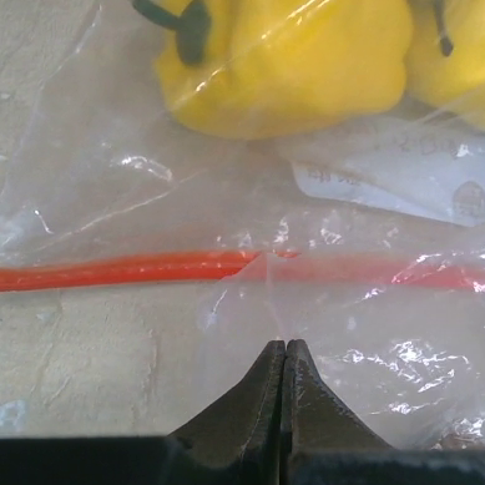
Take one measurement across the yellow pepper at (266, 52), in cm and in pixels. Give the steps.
Actual size ≈ 8.9 cm
Endpoints: (162, 52), (405, 52)
Apparent size = 405 − 162 = 243 px
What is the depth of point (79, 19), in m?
0.176
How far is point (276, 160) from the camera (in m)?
0.215
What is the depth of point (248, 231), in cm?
21.3
